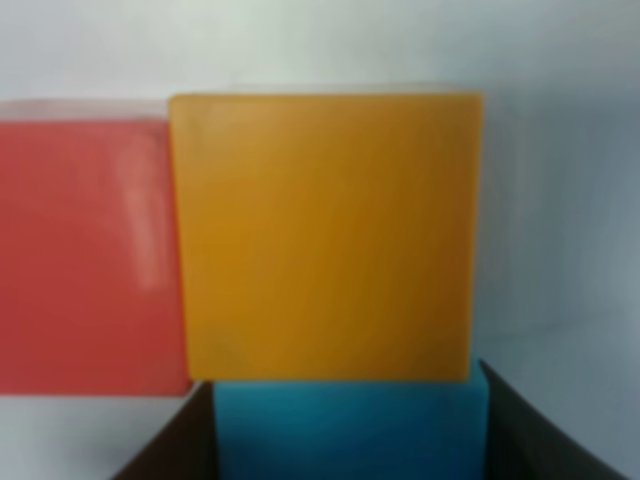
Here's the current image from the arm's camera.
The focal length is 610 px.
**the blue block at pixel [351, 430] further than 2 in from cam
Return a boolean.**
True

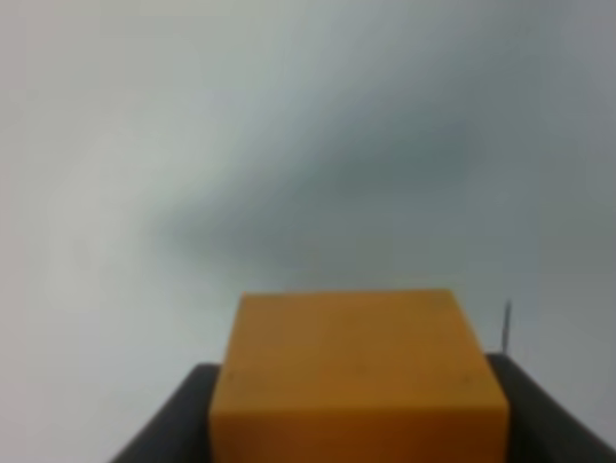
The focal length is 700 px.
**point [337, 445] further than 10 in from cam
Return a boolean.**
False

